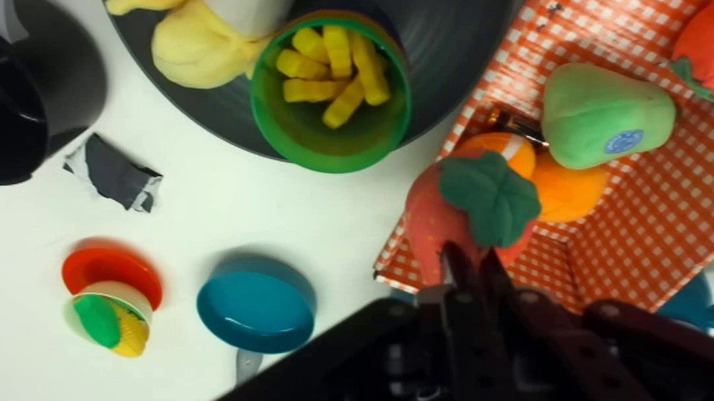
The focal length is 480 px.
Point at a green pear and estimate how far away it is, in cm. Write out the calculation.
Position in the image: (606, 115)
Endpoints: (542, 116), (676, 116)
Apparent size = 676 - 542 = 134 px
True size ≈ 8.0 cm
Distance = focal length × true size / apparent size = 480 × 8.0 / 134 = 28.7 cm
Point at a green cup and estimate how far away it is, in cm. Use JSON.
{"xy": [332, 154], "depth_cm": 26.6}
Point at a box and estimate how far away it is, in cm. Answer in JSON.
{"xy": [666, 228], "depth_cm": 32.1}
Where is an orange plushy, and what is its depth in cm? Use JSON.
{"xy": [571, 190], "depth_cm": 33.1}
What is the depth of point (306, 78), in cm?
27.4
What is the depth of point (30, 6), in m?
0.316
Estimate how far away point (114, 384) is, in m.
0.597
